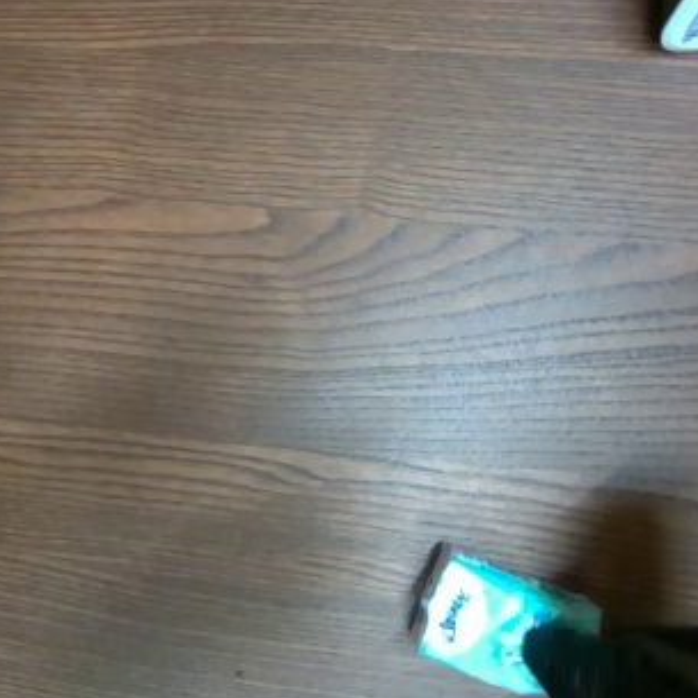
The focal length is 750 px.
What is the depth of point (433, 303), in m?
0.378
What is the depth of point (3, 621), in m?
0.391
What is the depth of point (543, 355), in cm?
37.3
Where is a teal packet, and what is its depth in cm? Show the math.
Location: (481, 605)
Edges: (481, 680), (521, 580)
Size in the image = sqrt((521 - 481)**2 + (680 - 580)**2) = 108 px
Real size ~ 5.0 cm
Depth = focal length * real size / size in the image = 750 * 5.0 / 108 = 34.7 cm
